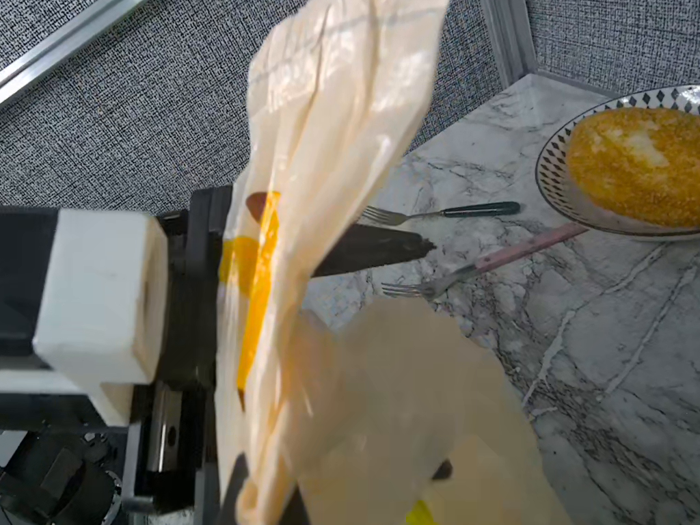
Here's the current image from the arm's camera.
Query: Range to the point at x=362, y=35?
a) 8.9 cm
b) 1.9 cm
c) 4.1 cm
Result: a
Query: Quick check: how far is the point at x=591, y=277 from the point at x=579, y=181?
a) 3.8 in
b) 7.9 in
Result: a
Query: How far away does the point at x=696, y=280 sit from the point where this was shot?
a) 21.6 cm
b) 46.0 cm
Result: b
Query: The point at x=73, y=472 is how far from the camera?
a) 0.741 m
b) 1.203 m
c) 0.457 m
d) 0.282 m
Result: c
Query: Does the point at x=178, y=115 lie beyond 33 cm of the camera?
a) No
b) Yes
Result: b
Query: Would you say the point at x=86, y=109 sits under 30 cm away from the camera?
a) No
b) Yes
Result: a
